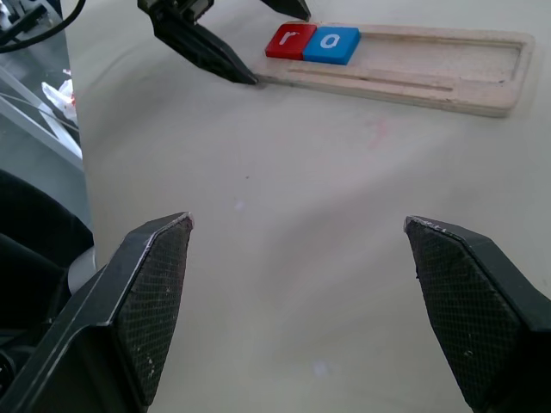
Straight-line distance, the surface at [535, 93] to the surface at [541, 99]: 5 mm.
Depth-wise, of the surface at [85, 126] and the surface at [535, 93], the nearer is the surface at [535, 93].
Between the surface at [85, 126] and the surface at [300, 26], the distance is 196 mm.
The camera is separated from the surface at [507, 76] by 182 mm.
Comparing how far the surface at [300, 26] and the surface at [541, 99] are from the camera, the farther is the surface at [300, 26].
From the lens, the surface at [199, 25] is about 233 mm away.
